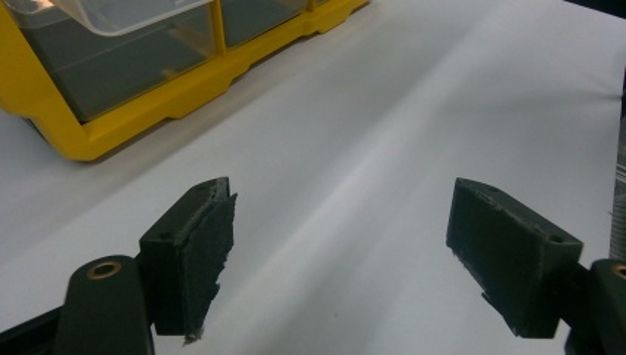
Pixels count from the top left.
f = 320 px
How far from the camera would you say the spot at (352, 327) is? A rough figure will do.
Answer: 18 cm
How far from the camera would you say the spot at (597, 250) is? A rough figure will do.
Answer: 22 cm
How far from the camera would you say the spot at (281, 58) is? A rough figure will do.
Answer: 32 cm
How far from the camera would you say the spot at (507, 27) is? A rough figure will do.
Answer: 41 cm
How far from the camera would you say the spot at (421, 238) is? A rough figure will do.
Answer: 21 cm
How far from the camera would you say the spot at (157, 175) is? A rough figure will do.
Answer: 23 cm
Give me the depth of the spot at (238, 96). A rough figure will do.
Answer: 28 cm
